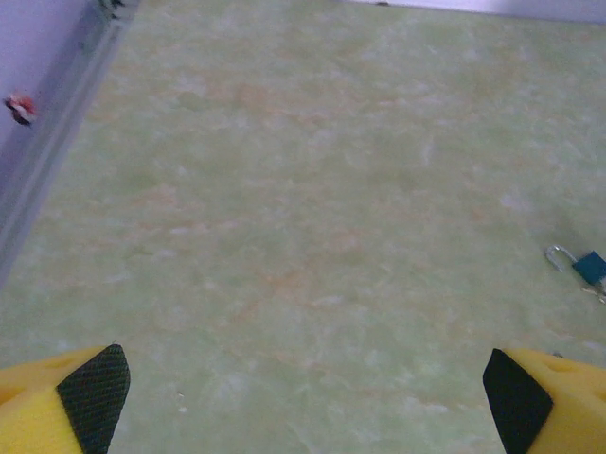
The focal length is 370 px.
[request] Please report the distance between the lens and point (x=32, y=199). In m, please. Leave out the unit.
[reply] 0.393
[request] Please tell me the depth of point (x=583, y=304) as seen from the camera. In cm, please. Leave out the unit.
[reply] 34.0
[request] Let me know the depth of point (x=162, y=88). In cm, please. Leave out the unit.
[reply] 44.8
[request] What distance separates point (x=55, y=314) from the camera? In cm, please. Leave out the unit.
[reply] 32.8
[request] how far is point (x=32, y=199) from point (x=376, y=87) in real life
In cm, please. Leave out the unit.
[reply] 40.8
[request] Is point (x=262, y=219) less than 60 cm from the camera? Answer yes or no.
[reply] yes
